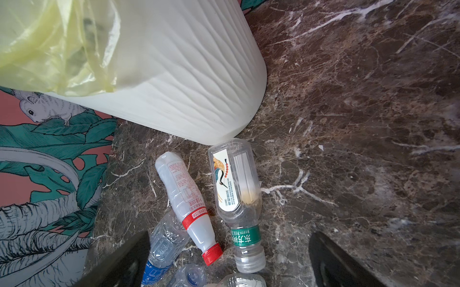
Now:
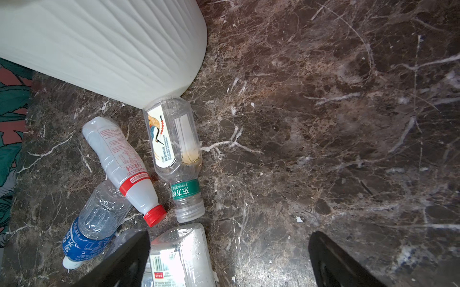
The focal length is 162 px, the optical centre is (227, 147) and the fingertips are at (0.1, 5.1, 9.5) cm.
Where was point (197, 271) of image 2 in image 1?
out of view
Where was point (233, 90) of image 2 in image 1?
[297, 130]
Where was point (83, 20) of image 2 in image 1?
[172, 86]
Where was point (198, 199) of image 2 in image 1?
[259, 248]
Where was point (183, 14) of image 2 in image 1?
[249, 65]
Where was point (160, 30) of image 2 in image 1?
[230, 83]
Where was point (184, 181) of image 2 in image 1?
[246, 228]
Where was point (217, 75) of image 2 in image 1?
[277, 114]
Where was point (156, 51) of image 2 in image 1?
[225, 100]
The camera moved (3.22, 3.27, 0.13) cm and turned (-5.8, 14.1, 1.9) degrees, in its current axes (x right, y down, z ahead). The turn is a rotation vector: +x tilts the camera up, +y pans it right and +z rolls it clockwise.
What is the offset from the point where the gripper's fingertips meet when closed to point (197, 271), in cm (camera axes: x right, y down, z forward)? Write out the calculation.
Match in image 1: out of view, so can't triangulate
Depth ≈ 18.9 cm
Right of the camera ≈ -3.5 cm
Down from the camera ≈ 13.6 cm
From the fingertips = (right, down, depth) - fingertips = (-3.5, 13.6, 18.9) - (0.1, 5.1, 9.5) = (-3.6, 8.5, 9.4) cm
Between the fingers? no
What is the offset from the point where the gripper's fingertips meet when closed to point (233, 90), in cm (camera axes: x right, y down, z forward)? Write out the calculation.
Match in image 1: (297, 130)
Lens distortion: small, but non-square pixels can throw off triangulation
Depth ≈ 25.7 cm
Right of the camera ≈ 0.9 cm
Down from the camera ≈ -8.4 cm
From the fingertips = (right, down, depth) - fingertips = (0.9, -8.4, 25.7) - (0.1, 5.1, 9.5) = (0.8, -13.5, 16.2) cm
Between the fingers? no
